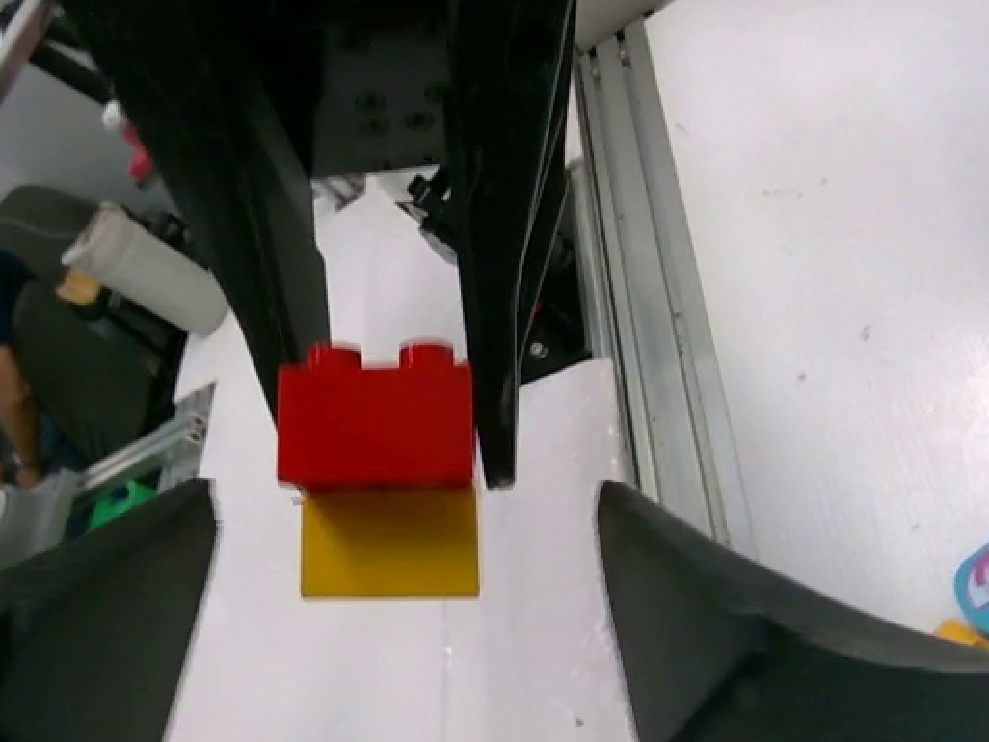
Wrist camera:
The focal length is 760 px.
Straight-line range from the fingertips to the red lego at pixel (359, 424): 3 cm.
